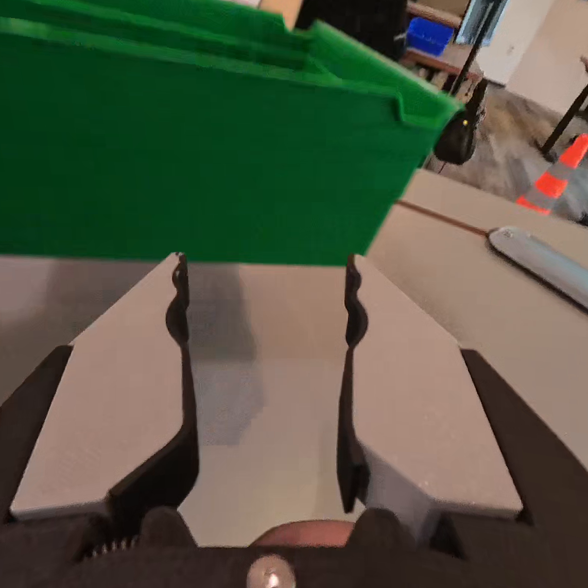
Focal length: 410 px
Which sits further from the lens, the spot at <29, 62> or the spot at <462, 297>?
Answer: the spot at <462, 297>
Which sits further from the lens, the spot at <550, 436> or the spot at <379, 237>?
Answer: the spot at <379, 237>
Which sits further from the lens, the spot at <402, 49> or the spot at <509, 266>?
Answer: the spot at <402, 49>
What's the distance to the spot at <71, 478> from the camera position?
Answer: 63 millimetres
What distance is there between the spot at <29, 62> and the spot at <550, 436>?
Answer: 177 millimetres
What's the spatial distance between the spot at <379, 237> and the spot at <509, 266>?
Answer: 180 millimetres
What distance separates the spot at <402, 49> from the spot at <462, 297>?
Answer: 1860 millimetres
